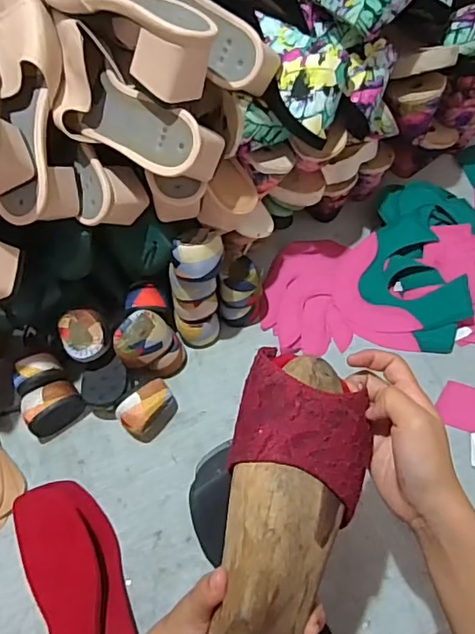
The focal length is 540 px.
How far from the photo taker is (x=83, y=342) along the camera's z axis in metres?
0.593

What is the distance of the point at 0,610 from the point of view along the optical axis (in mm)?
541

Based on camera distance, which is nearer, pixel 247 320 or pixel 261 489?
pixel 261 489

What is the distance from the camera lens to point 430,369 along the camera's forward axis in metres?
0.631

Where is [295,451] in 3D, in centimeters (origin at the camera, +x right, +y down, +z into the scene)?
(3.8, 8.6, 35.1)

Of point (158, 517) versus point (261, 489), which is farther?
point (158, 517)

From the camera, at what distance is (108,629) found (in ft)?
1.684

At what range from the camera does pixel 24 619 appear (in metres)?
0.538

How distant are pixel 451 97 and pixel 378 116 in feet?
0.438

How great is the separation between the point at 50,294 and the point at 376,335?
379mm

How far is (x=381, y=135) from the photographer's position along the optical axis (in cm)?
60.8

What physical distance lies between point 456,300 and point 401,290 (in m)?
0.066

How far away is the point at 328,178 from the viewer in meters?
0.629

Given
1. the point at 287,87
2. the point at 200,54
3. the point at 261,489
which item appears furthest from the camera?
the point at 287,87

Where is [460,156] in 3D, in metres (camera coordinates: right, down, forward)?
(0.329, -0.238, 0.771)

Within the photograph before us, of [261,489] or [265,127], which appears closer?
[261,489]

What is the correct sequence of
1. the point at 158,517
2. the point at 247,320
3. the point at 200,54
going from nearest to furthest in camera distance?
the point at 200,54
the point at 158,517
the point at 247,320

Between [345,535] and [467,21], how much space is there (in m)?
0.581

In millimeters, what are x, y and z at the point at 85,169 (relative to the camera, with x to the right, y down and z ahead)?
(-148, -145, 524)

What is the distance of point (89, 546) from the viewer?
1.724 feet

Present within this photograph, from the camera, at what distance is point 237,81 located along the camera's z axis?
0.481m

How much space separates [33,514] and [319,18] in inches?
23.45

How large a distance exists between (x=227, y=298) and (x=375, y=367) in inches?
9.98
